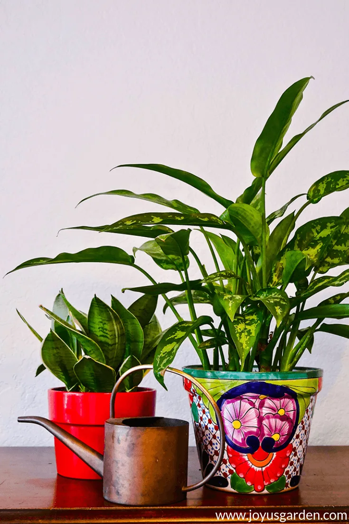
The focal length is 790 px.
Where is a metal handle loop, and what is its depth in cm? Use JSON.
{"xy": [210, 399], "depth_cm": 117.0}
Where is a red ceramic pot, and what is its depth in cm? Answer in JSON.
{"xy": [91, 421], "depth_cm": 127.2}
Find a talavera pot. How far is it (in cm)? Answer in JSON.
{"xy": [254, 426], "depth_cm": 117.8}
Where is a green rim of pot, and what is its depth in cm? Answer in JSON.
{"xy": [254, 374], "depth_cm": 117.7}
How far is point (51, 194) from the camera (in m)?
1.691
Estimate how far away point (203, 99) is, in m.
1.749
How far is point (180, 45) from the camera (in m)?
1.756
